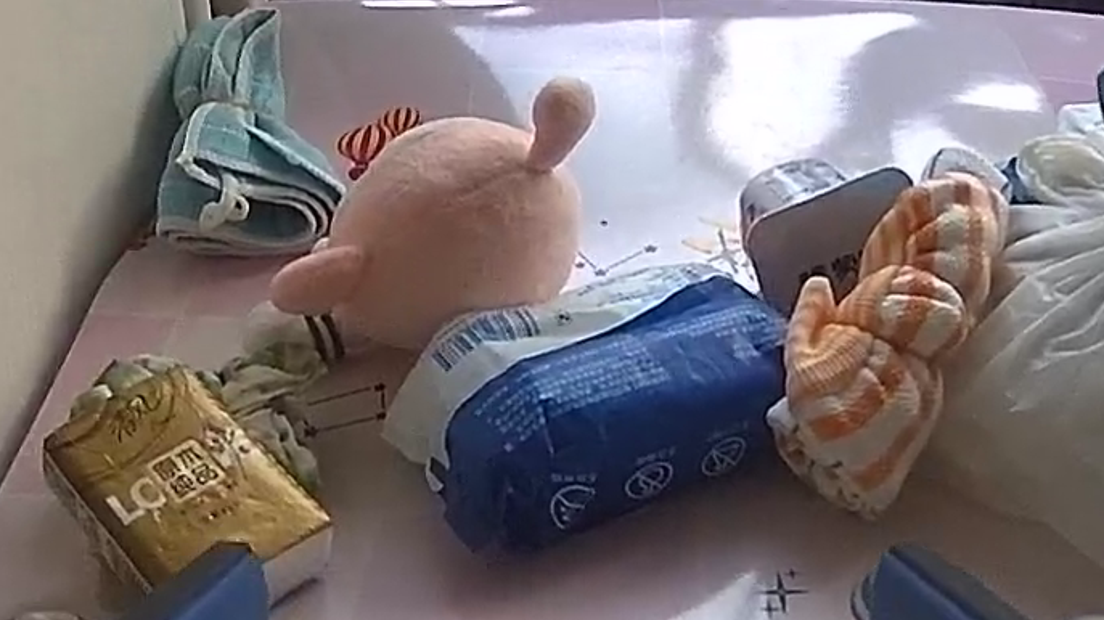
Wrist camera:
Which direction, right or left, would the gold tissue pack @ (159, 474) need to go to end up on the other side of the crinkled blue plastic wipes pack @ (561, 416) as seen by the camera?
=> Right.
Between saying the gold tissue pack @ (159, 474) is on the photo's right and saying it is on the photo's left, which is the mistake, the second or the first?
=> The first.
